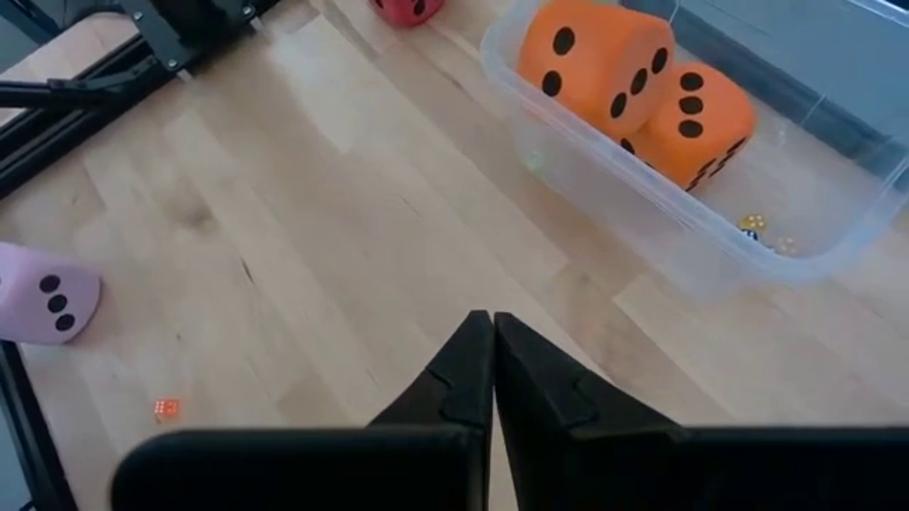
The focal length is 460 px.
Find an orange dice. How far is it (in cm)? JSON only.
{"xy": [598, 48], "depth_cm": 29.3}
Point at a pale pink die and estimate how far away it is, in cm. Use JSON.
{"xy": [49, 286], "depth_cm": 41.2}
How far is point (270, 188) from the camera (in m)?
0.481
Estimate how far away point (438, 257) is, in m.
0.426
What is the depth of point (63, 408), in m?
0.432
